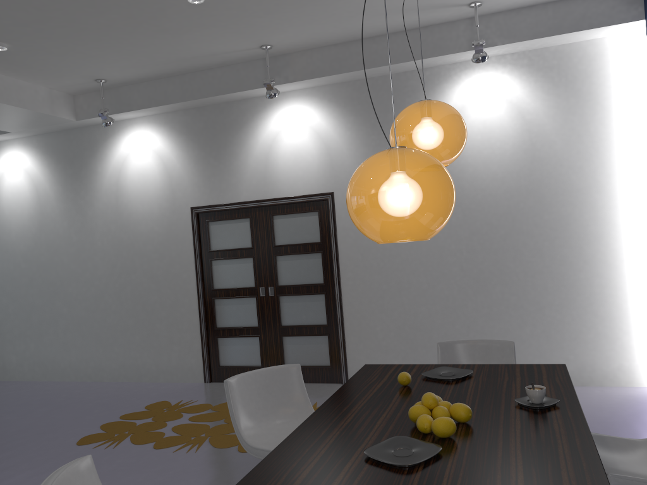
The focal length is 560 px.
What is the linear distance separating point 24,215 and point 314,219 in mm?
4043

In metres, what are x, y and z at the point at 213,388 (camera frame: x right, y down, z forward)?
(-1.24, 1.63, 6.28)

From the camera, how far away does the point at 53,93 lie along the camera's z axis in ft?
20.9

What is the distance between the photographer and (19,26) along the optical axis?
461 cm

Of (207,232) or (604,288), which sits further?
(207,232)

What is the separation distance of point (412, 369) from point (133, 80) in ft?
15.7

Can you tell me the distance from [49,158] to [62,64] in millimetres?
2007

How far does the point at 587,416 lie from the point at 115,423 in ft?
13.5

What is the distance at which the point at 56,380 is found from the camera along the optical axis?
23.8 ft

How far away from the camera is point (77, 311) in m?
7.12

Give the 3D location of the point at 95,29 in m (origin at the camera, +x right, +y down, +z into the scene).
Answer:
(-1.94, -1.82, 4.78)

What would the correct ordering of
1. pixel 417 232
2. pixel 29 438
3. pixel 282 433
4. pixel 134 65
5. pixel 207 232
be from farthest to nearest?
pixel 207 232
pixel 134 65
pixel 29 438
pixel 282 433
pixel 417 232

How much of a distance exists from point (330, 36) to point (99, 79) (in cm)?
263

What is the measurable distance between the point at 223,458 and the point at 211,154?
351 cm

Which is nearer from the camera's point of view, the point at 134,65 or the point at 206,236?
the point at 134,65

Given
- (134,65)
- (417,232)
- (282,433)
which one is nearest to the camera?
(417,232)

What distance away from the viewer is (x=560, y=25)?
16.2 ft

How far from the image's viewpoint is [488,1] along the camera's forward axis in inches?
191

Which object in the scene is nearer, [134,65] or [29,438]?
[29,438]

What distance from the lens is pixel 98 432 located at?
16.4 feet

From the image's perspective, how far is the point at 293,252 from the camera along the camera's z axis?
617cm

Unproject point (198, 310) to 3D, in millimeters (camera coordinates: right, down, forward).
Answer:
(-1456, 793, 6539)

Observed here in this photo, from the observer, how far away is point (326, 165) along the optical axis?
19.7 feet
